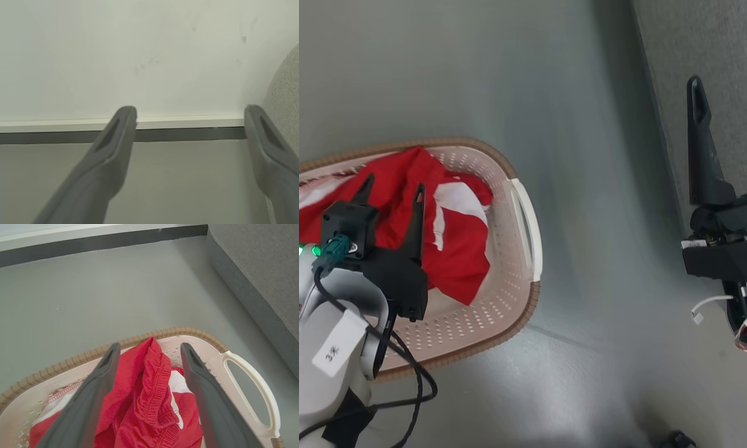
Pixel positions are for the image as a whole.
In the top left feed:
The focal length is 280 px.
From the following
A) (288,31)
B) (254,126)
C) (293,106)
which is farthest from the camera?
(288,31)

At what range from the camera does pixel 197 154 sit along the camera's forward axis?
594 millimetres

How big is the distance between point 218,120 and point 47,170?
1.289ft

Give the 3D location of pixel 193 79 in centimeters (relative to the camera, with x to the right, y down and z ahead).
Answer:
(8.8, -6.6, 52.8)

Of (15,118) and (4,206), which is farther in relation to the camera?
(15,118)

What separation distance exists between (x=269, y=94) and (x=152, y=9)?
0.244 metres

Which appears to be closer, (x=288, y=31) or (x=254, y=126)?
(x=254, y=126)

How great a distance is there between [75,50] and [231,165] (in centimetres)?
38.7

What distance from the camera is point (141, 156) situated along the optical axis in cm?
61.8

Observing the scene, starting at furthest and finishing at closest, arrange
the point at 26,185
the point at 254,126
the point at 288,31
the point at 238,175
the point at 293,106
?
the point at 26,185, the point at 238,175, the point at 288,31, the point at 293,106, the point at 254,126

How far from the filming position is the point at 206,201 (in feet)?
1.657

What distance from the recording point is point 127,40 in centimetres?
50.6

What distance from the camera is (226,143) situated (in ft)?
1.961

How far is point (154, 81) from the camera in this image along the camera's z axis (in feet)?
1.798

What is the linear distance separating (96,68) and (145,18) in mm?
145

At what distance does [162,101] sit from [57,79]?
0.707 feet

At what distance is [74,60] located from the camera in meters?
0.552

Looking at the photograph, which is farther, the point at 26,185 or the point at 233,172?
the point at 26,185

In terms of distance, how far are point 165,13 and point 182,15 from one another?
0.029 meters

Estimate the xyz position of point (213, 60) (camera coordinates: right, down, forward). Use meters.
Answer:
(0.120, -0.098, 0.496)

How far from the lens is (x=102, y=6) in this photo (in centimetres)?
47.7

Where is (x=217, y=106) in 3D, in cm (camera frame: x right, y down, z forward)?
(14.5, -1.1, 55.9)

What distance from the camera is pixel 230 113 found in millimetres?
561
